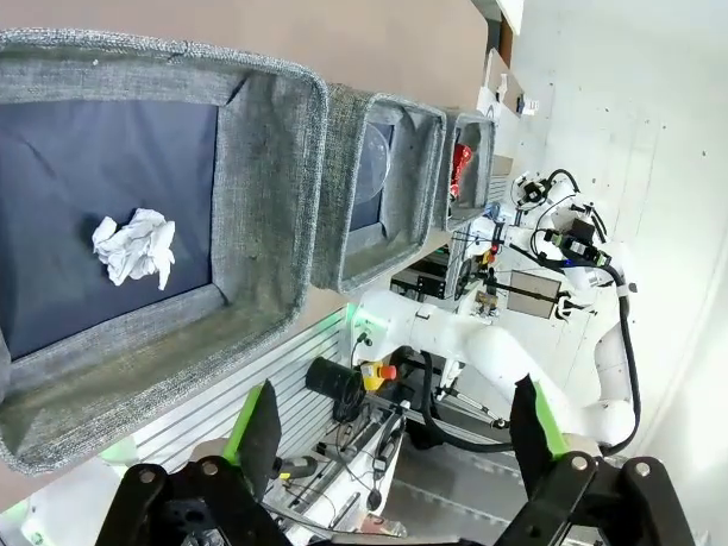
What distance separates the spot at pixel 606,29 from the camera in cm? Number only.
Answer: 286.1
Depth reading at the spot at pixel 227,157 in cm? Number only.
Answer: 35.6
Could you estimate how far the spot at pixel 215,485 is from the camera in cm? Number only.
Answer: 9.2
Find the depth of the spot at pixel 455,318. Report lengths in cm. Number only.
Answer: 100.1
The spot at pixel 464,212 further away than the white paper wad near 135,245?
Answer: yes
As seen in the photo, which lies farther from the camera: the spot at pixel 690,421 or the spot at pixel 700,484?
Answer: spot at pixel 690,421
